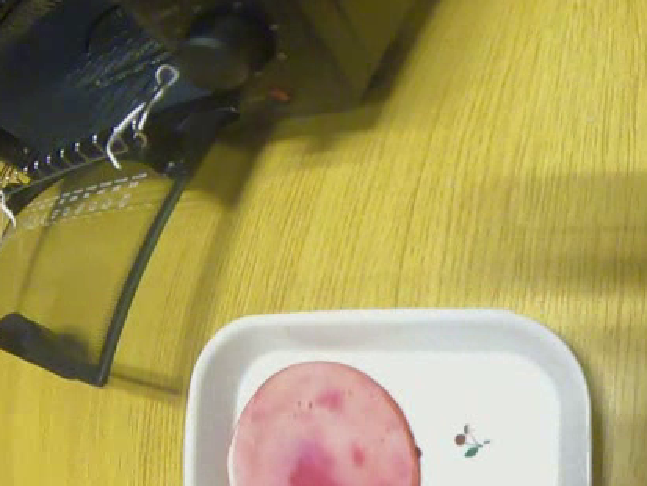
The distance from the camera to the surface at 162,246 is 29cm.
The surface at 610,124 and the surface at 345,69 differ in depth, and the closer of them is the surface at 610,124.
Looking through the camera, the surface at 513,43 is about 23cm away.
